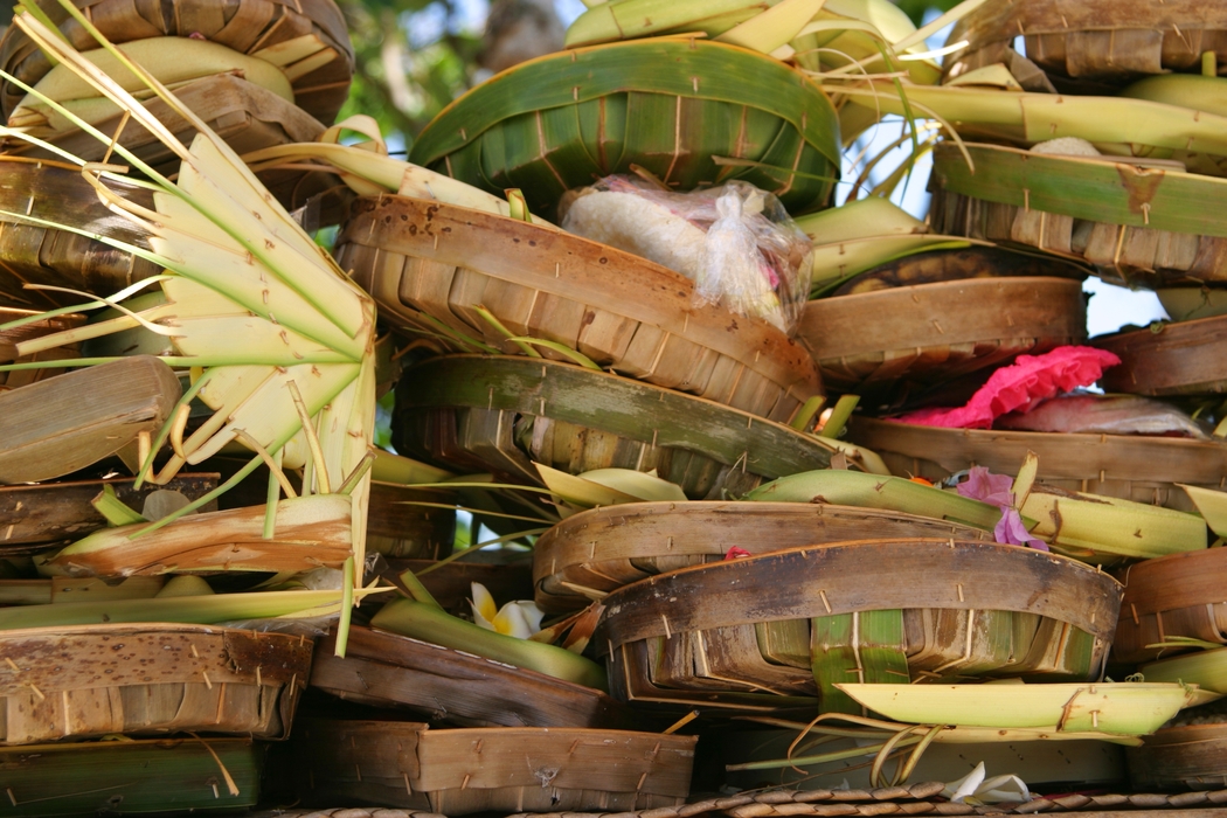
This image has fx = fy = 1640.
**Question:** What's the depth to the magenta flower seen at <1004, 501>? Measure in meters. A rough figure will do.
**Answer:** ~0.63 m

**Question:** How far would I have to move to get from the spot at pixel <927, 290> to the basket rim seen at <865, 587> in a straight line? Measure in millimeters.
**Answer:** ~182 mm

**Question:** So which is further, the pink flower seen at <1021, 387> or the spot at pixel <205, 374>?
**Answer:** The pink flower seen at <1021, 387>

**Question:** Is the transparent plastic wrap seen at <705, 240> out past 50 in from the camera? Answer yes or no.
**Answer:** No

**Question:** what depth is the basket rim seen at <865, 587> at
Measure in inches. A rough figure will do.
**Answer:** ~22 in

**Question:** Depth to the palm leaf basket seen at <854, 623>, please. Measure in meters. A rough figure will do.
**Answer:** ~0.57 m

